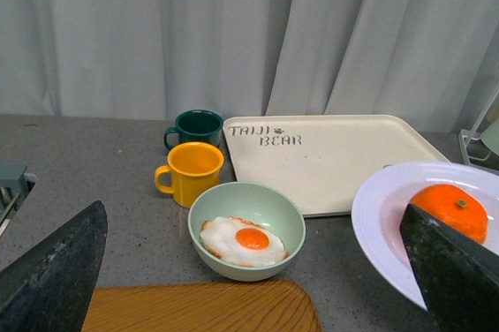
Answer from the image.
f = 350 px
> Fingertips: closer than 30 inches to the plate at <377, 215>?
yes
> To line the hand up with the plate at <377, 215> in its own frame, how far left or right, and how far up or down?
6.4 inches right; 7.2 inches down
